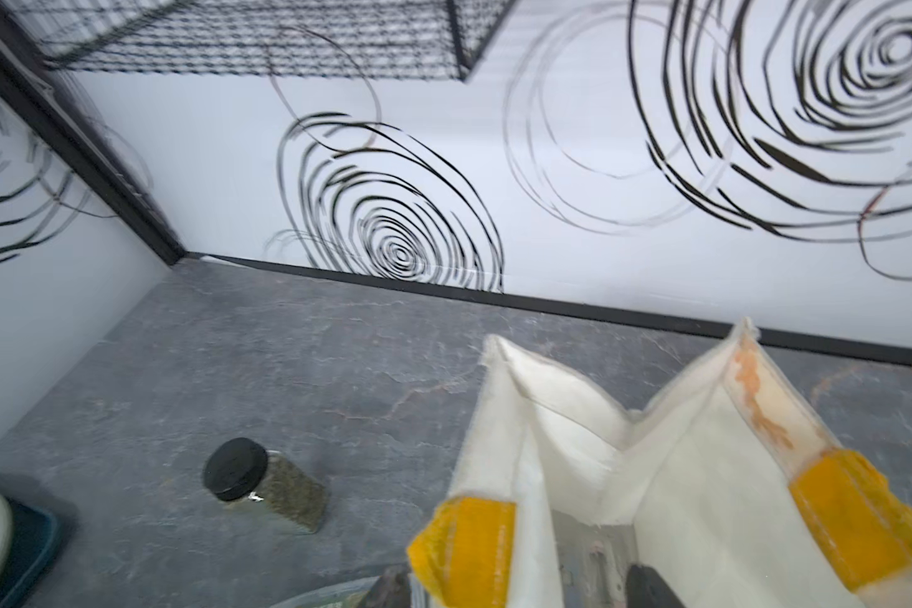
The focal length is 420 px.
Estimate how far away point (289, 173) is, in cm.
52.6
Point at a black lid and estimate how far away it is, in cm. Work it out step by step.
Pixel: (234, 469)
Opposite edges: (216, 449), (254, 487)
Size in the image = sqrt((254 - 216)^2 + (487 - 449)^2) = 54 px
Physical size: about 4.2 cm
Depth = focal length * physical size / size in the image = 420 * 4.2 / 54 = 32.7 cm
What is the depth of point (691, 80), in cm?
32.0
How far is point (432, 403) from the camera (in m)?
0.445
